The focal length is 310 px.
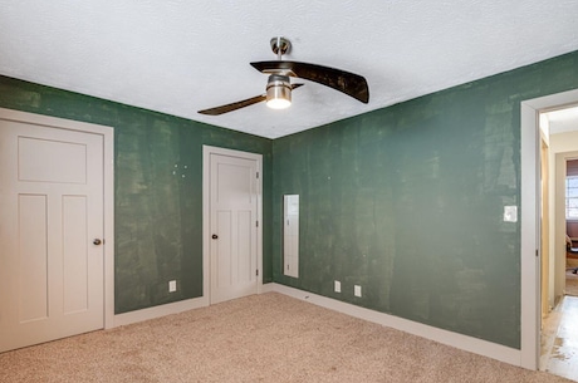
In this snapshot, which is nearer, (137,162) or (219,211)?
(137,162)

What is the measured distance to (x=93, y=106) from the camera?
3.17 m

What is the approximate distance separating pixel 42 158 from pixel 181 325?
2144 mm

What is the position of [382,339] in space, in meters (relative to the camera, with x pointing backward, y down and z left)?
(-2.98, 1.47, -0.91)

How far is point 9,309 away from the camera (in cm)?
252

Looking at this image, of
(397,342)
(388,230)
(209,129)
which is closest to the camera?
(397,342)

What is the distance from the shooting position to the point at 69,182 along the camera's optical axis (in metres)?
2.95

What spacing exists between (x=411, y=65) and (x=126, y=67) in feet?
7.56

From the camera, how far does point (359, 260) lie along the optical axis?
3719mm

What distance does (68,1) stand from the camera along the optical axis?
1774 millimetres

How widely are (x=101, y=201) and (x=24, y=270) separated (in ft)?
2.97

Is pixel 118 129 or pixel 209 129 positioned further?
pixel 209 129

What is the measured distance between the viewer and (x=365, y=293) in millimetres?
3623

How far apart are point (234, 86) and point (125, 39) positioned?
99cm

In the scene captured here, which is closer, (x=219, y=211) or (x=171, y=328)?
(x=171, y=328)

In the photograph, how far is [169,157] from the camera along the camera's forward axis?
3.71 metres

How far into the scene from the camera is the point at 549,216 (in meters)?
4.26

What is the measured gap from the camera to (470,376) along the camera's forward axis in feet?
7.62

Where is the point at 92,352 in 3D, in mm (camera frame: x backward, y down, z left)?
(-2521, 1430, 1745)

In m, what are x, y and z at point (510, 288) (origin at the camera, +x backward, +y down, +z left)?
(-2.63, 0.82, -1.84)

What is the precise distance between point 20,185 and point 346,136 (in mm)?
3447

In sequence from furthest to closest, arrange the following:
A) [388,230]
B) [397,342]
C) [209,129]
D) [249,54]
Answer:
[209,129]
[388,230]
[397,342]
[249,54]

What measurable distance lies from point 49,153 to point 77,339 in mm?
1805
